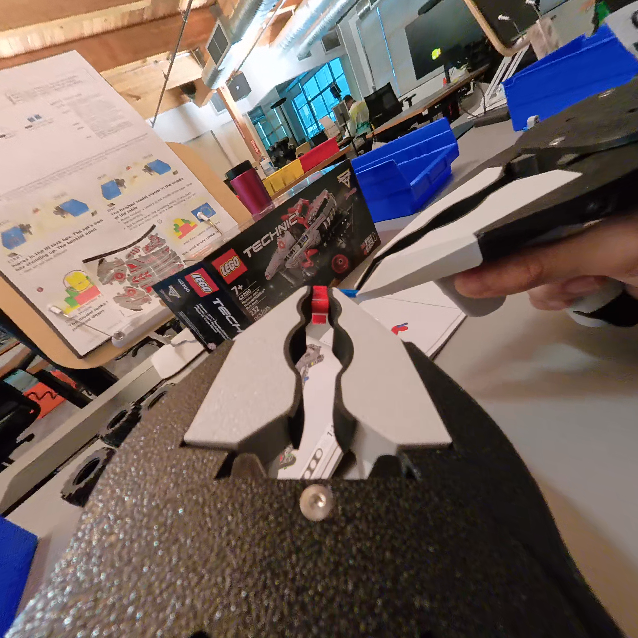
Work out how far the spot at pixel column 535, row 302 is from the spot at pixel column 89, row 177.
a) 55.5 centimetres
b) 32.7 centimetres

a

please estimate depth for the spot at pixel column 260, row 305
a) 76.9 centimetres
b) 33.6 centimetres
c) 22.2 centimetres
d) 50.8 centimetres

b

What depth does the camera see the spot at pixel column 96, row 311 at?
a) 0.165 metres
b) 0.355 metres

b

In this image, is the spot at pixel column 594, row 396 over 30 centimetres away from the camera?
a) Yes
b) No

b

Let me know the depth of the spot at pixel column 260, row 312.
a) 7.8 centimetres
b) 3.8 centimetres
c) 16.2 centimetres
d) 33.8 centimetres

d

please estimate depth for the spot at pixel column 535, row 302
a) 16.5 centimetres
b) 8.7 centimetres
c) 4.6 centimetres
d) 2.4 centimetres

a

